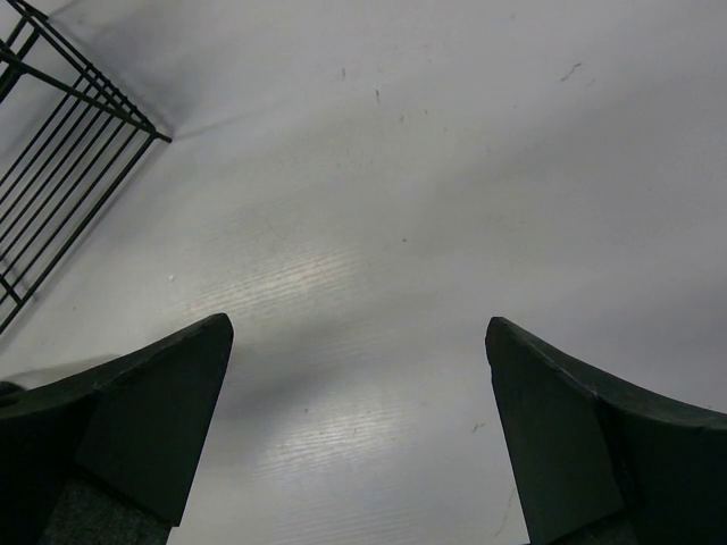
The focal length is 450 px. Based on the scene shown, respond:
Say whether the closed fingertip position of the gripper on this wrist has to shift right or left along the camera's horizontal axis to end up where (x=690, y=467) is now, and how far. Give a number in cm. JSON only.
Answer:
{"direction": "right", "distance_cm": 4.2}

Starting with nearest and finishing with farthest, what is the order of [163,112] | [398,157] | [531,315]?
[531,315]
[398,157]
[163,112]

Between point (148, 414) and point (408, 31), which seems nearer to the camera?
point (148, 414)

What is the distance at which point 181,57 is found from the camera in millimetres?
399

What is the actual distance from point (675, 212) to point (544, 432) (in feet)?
0.976

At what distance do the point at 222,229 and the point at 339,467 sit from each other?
222 mm

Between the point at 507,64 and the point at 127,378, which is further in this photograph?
the point at 507,64

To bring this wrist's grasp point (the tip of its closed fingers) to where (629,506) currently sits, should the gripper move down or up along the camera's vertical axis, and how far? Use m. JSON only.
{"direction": "down", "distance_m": 0.017}

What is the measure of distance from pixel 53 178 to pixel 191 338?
0.407 m

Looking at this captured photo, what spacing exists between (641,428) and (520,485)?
6.3 centimetres

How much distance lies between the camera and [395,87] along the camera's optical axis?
0.361 meters

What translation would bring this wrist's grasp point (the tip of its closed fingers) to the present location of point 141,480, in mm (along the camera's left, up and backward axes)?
(45, -27, 53)

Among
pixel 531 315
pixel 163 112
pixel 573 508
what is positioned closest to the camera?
pixel 573 508

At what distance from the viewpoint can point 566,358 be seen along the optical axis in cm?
10.1

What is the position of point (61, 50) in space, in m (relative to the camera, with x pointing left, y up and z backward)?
(0.276, 0.195, -0.392)

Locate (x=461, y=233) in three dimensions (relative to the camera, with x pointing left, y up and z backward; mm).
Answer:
(-69, 29, -348)

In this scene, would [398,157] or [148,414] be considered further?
[398,157]

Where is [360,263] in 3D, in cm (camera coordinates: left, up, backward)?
(1.0, 0.5, -36.2)

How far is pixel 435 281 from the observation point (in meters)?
0.350

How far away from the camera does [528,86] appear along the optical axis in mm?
341

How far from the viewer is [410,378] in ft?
1.155

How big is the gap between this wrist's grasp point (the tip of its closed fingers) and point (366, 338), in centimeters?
21.4

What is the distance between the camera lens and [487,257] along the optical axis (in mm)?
343

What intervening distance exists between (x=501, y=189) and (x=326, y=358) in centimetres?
19.3

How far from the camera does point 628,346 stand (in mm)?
323

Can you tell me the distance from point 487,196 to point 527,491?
26.6 centimetres

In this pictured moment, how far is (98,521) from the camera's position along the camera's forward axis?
83 millimetres
